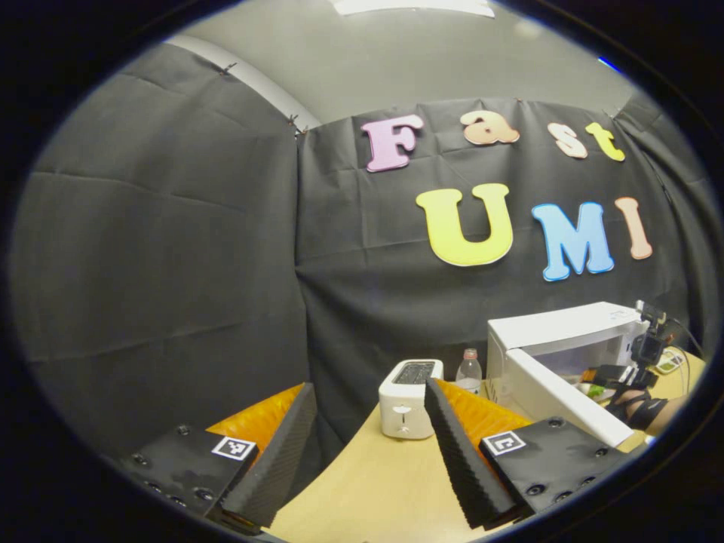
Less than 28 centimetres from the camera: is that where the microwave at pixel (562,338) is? No.
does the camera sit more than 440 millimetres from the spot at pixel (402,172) Yes.
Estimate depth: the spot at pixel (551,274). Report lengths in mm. Roughly 691 millimetres.
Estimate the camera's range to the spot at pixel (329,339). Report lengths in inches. Roughly 35.8 inches.
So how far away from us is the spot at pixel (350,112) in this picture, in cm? Roughly 223.8 centimetres.
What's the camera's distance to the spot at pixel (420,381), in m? Roughly 0.518 metres.
